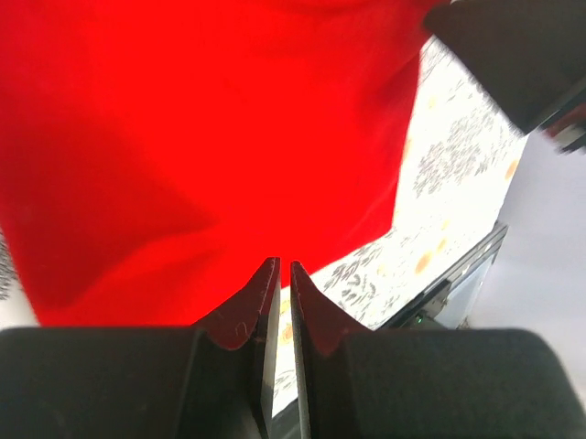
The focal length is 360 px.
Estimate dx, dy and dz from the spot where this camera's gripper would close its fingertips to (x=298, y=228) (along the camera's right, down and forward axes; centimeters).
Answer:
(0.9, -1.5, 7.9)

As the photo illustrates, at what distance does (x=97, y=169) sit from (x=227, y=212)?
0.07 metres

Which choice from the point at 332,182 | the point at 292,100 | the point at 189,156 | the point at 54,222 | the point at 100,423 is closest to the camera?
the point at 100,423

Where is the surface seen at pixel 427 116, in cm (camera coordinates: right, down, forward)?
(11.7, -8.8, 29.7)

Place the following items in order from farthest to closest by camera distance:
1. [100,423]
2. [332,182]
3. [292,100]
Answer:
[332,182]
[292,100]
[100,423]

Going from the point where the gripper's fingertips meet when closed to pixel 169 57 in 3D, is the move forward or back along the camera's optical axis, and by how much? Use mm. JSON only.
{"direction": "back", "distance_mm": 18}

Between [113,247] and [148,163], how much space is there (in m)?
0.04

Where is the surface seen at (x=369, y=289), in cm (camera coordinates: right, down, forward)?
(8.8, 7.0, 37.6)

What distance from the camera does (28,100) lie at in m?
0.11

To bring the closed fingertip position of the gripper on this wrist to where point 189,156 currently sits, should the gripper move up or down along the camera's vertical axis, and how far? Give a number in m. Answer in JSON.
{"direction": "up", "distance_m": 0.046}

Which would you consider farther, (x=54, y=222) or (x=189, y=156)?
(x=189, y=156)

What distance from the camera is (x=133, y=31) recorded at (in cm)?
12.0

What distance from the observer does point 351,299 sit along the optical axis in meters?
0.36

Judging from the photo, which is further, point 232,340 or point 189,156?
point 189,156

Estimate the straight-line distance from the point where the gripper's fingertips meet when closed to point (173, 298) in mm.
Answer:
67

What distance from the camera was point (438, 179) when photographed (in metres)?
0.37

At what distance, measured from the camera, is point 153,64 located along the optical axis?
0.424ft

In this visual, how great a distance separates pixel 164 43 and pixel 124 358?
12.7cm

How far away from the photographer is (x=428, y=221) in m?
0.40

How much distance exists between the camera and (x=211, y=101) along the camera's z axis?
0.15 m

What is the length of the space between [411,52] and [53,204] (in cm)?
20.9

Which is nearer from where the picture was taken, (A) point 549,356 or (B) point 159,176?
(A) point 549,356

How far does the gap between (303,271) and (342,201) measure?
12.8 centimetres

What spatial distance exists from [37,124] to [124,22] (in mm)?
44

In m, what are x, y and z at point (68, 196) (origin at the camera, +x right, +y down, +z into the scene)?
(-0.079, -0.010, 0.130)

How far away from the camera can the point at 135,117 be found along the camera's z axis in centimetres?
13.4

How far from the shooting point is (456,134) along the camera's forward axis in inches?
13.74
